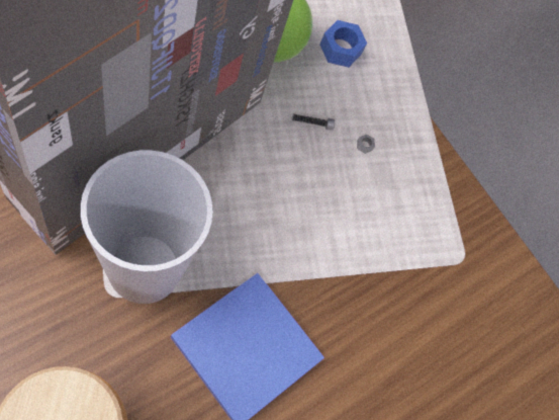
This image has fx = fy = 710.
The range from the camera to the bolt seen at (315, 121) is 56.3 cm.
The additional distance from the camera to the tile seen at (247, 349), beyond point (6, 135), is 13.3 cm.
From the lens, the cup seen at (146, 222) is about 48.2 cm away.
Measured from the camera, point (27, 109) is 31.6 cm away.
The nut seen at (348, 35) and the bolt seen at (315, 121) sit about 9.0 cm from each other.
Comparing how far point (140, 200) and the nut seen at (348, 35) are from the camera, the nearer is point (140, 200).
In this image, the depth of point (57, 168) is roughly 38.5 cm.
The real-world distance between the tile seen at (247, 349) and point (186, 154) is approximately 15.3 cm.
